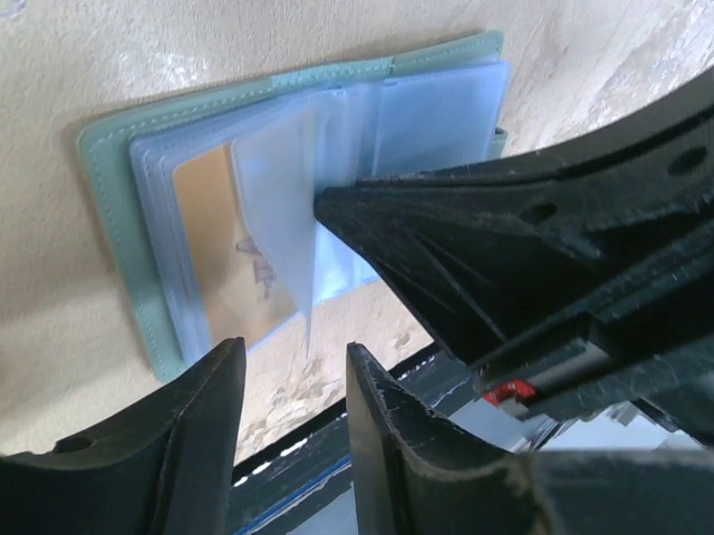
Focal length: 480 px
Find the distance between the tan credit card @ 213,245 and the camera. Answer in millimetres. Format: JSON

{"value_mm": 158}

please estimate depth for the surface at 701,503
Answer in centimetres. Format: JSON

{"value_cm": 3.2}

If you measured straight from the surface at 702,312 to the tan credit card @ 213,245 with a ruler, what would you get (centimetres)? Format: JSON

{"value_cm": 13.6}

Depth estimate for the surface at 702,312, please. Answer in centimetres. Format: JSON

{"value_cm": 11.7}

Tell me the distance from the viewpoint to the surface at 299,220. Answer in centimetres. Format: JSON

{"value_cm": 17.9}

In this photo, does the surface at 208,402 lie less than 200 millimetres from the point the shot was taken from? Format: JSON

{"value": true}

